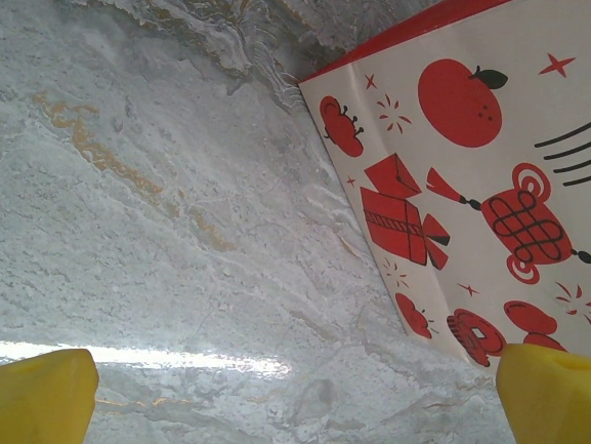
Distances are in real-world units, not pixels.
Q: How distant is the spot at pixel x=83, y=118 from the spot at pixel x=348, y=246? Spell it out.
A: Eighteen centimetres.
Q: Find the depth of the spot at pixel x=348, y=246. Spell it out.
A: Twenty-eight centimetres.
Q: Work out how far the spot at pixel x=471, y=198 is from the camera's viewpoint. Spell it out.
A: Eighteen centimetres.
